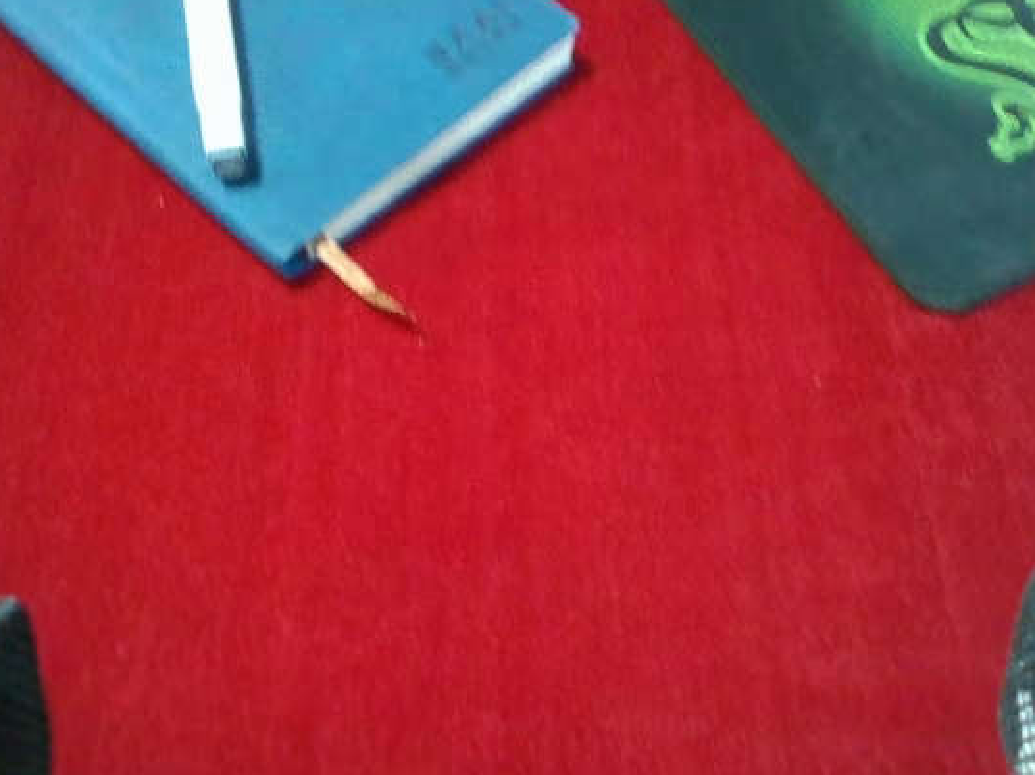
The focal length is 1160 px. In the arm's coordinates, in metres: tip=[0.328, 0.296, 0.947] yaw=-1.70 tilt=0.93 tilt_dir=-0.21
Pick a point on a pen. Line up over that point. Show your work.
Pen: pixel (212, 50)
Where the gripper would land: below the image
Offset right in the image ≈ -0.078 m
Offset up in the image ≈ 0.282 m
Image right, in the arm's axes = (cos(yaw), sin(yaw)) = (cos(-1.70), sin(-1.70)) = (-0.129, -0.992)
Image up, in the arm's axes = (-sin(yaw), cos(yaw)) = (0.992, -0.129)
Move = offset right · image right + offset up · image up = -0.078 · (-0.129, -0.992) + 0.282 · (0.992, -0.129) = (0.290, 0.041) m
New position = tip + move = (0.328, 0.296) + (0.290, 0.041) = (0.618, 0.337) m
Length of the move = √(0.290² + 0.041²) = 0.293 m
Already lined up (within 0.02 m)? 0.293 ≥ 0.02, so no
